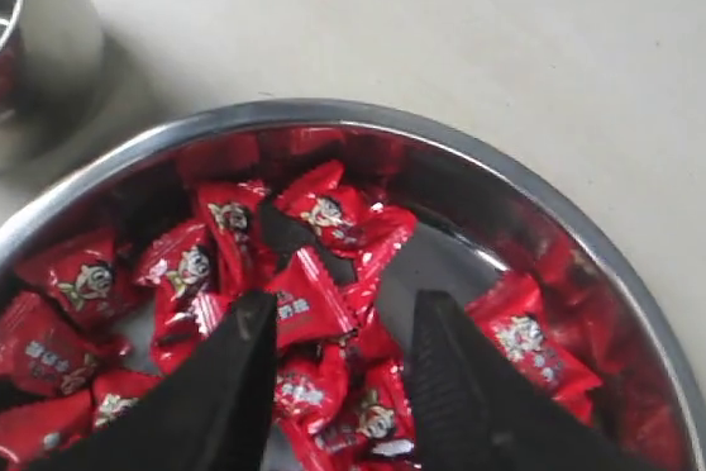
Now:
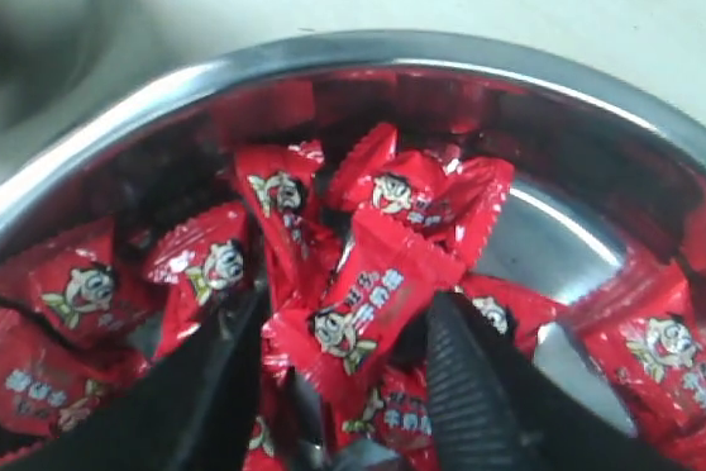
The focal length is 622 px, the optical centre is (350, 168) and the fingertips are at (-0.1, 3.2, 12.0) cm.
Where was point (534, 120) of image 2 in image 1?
[435, 171]
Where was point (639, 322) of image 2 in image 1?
[504, 319]
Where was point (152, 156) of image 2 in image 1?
[143, 184]
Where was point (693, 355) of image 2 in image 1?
[541, 342]
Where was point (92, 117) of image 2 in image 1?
[103, 153]
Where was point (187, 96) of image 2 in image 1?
[176, 141]
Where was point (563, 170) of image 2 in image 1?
[454, 207]
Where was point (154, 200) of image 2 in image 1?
[139, 220]
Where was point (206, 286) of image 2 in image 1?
[182, 283]
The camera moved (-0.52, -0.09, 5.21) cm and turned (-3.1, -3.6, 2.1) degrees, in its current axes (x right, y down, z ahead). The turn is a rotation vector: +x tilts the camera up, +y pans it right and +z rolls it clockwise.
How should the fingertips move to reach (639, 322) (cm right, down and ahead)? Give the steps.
Match in image 1: (504, 319)
Lens distortion: small
Corrected for the turn = (504, 319) rotated by (3.1, 3.6, -2.1) degrees = (549, 280)
Disparity in x = 549 − 639 = -90 px
Pixels from centre = 549 − 350 = 199 px
Depth = (focal length × move right − pixels from centre × move ahead) / disparity = (622 × (-0.52) − 199 × 5.21) / (-90) = (-323.44 − 1036.79) / (-90) = -1360.23 / (-90) = 15.1 cm
Right of the camera = (x − centre x) × depth / focal length = (639 − 350) × 15.1 / 622 = 7.0 cm
Down from the camera = (y − centre y) × depth / focal length = (322 − 168) × 15.1 / 622 = 3.7 cm
Offset = (right, down, depth) − fingertips = (7.0, 3.7, 15.1) − (-0.1, 3.2, 12.0) = (7.1, 0.5, 3.1) cm
Is that point where the fingertips would close? no
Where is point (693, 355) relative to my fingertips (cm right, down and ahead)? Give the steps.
Match in image 1: (541, 342)
Lens distortion: small
Corrected for the turn = (541, 342) rotated by (3.1, 3.6, -2.1) degrees = (588, 302)
Disparity in x = 588 − 693 = -105 px
Pixels from centre = 588 − 350 = 238 px
Depth = (focal length × move right − pixels from centre × move ahead) / disparity = (622 × (-0.52) − 238 × 5.21) / (-105) = (-323.44 − 1239.98) / (-105) = -1563.42 / (-105) = 14.9 cm
Right of the camera = (x − centre x) × depth / focal length = (693 − 350) × 14.9 / 622 = 8.2 cm
Down from the camera = (y − centre y) × depth / focal length = (355 − 168) × 14.9 / 622 = 4.5 cm
Offset = (right, down, depth) − fingertips = (8.2, 4.5, 14.9) − (-0.1, 3.2, 12.0) = (8.3, 1.3, 2.9) cm
Is that point where the fingertips would close? no
